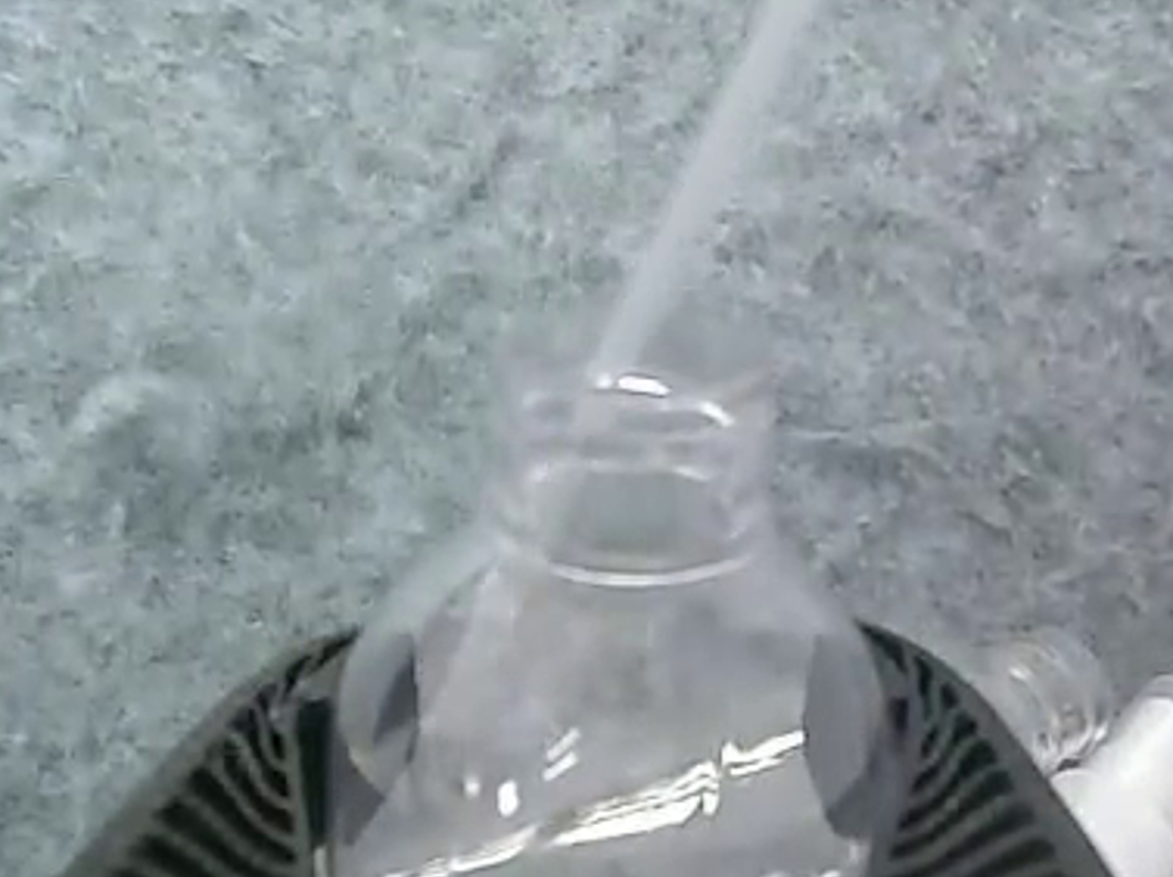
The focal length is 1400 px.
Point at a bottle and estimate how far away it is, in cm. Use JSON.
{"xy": [617, 754], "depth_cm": 12.4}
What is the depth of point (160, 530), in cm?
20.1
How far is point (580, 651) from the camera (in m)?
0.13
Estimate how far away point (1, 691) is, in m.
0.19
